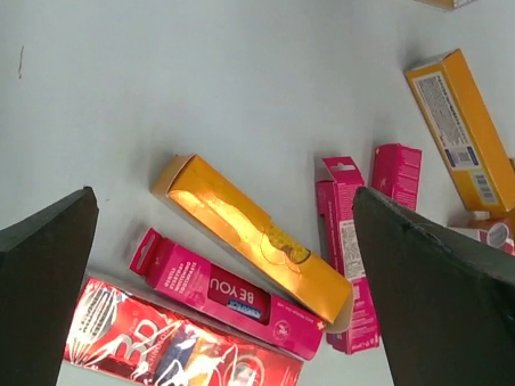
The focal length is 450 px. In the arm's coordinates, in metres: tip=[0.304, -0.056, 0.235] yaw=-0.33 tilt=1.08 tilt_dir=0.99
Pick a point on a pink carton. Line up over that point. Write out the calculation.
Pink carton: pixel (182, 276)
Going straight down, the gripper lands at: (107, 206)
Error right in the image ≈ 0.053 m
Error up in the image ≈ -0.054 m
Image right, in the arm's axes = (cos(yaw), sin(yaw)) = (cos(-0.33), sin(-0.33)) = (0.946, -0.324)
Image up, in the arm's axes = (-sin(yaw), cos(yaw)) = (0.324, 0.946)
Move = error right * image right + error up * image up = 0.053 * (0.946, -0.324) + (-0.054) * (0.324, 0.946) = (0.033, -0.068) m
Goal = tip + move = (0.304, -0.056) + (0.033, -0.068) = (0.337, -0.124) m
Length of the move = sqrt(0.033^2 + (-0.068)^2) = 0.076 m
Lined up already (within 0.02 m)? 0.076 >= 0.02, so no
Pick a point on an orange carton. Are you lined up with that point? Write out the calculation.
Orange carton: pixel (443, 85)
Going straight down, the gripper lands at: (107, 206)
Error right in the image ≈ 0.343 m
Error up in the image ≈ 0.127 m
Image right, in the arm's axes = (cos(yaw), sin(yaw)) = (cos(-0.33), sin(-0.33)) = (0.946, -0.324)
Image up, in the arm's axes = (-sin(yaw), cos(yaw)) = (0.324, 0.946)
Move = error right * image right + error up * image up = 0.343 * (0.946, -0.324) + 0.127 * (0.324, 0.946) = (0.366, 0.009) m
Goal = tip + move = (0.304, -0.056) + (0.366, 0.009) = (0.670, -0.047) m
Length of the move = sqrt(0.366^2 + 0.009^2) = 0.366 m
Lined up (within 0.02 m)? 0.366 >= 0.02, so no
